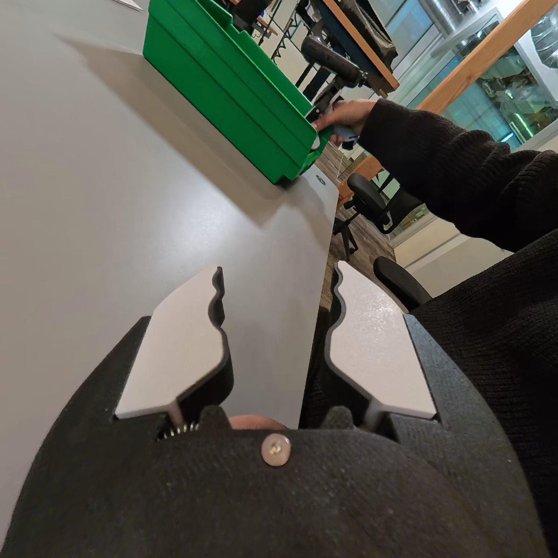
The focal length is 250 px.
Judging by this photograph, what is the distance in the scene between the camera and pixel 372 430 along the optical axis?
0.064 metres

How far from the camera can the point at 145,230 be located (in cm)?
19.1

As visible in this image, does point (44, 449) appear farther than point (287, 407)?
No

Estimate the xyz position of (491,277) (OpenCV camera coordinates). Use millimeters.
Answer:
(244, -1, 279)

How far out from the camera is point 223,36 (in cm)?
32.1

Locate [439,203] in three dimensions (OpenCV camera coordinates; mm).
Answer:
(272, -128, 414)

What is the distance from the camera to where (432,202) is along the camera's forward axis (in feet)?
1.386

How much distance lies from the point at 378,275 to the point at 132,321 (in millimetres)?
353

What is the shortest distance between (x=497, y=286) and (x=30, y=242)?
0.399m

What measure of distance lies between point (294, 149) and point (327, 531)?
0.406 m

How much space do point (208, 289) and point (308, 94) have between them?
1.856 meters

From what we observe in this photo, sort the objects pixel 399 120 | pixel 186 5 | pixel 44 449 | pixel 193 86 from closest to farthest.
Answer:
pixel 44 449 < pixel 186 5 < pixel 193 86 < pixel 399 120

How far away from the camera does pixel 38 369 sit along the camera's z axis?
11.0 centimetres

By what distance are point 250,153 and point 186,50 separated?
5.94 inches

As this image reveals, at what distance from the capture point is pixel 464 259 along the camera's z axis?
2.630m

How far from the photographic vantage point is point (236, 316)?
0.659 ft

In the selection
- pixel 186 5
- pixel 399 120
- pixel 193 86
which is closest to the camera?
pixel 186 5

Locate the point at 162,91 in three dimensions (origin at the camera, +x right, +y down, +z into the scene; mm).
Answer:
(-161, -260, 346)

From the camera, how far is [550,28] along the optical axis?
2.544 meters

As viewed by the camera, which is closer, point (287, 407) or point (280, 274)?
point (287, 407)

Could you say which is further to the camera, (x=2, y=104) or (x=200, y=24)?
(x=200, y=24)

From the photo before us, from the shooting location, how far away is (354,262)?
252.4 centimetres

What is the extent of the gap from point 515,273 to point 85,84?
1.580ft
